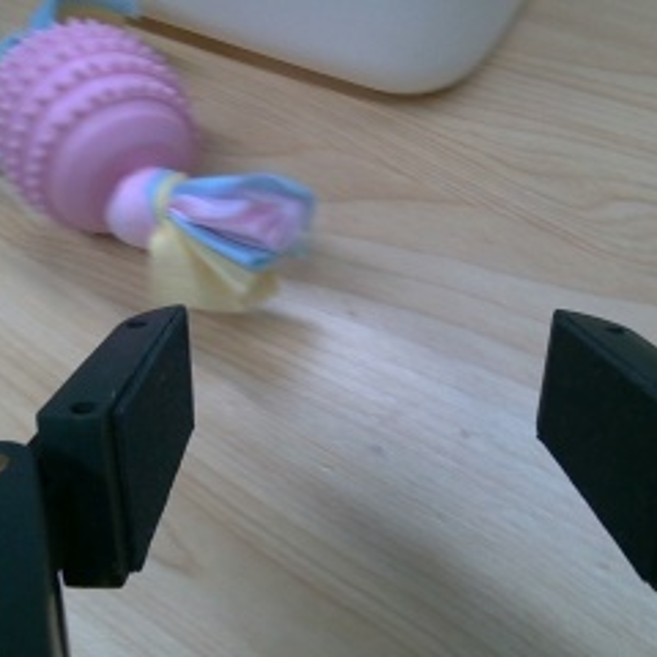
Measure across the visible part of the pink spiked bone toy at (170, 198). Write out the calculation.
Physical span ≈ 9.4 cm
Edge pixels: (7, 52), (272, 290)
Span in the image = √((272 - 7)² + (290 - 52)²) = 356 px
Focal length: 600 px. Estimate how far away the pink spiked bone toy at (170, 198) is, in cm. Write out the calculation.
Depth = focal length × physical span / span in the image = 600 × 9.4 / 356 = 15.8 cm
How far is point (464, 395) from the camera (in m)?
0.160
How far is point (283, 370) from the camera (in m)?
0.166
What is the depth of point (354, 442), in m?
0.156
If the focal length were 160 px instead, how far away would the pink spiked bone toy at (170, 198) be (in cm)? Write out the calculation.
Depth = focal length × physical span / span in the image = 160 × 9.4 / 356 = 4.2 cm
